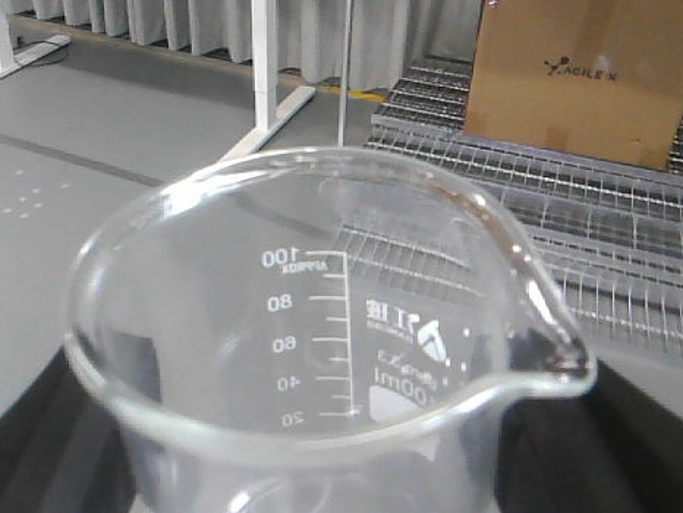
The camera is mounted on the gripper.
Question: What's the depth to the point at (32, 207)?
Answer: The distance between the camera and the point at (32, 207) comes out to 188.0 cm.

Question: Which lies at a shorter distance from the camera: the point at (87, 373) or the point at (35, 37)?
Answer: Looking at the point at (87, 373) and the point at (35, 37), the camera sits closer to the point at (87, 373).

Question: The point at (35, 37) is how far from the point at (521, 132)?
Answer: The Euclidean distance from the point at (521, 132) to the point at (35, 37) measures 195.5 cm.

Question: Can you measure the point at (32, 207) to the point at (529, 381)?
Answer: The distance separating the point at (32, 207) and the point at (529, 381) is roughly 196.7 cm.

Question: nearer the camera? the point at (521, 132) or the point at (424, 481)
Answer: Between the point at (521, 132) and the point at (424, 481), the one closer to the camera is the point at (424, 481).

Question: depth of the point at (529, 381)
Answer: The camera is separated from the point at (529, 381) by 10.8 cm.

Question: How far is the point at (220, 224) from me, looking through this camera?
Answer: Measured from the camera, the point at (220, 224) is 12.6 cm away.

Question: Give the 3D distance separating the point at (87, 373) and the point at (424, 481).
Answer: Measured point to point, the point at (87, 373) and the point at (424, 481) are 4.8 cm apart.

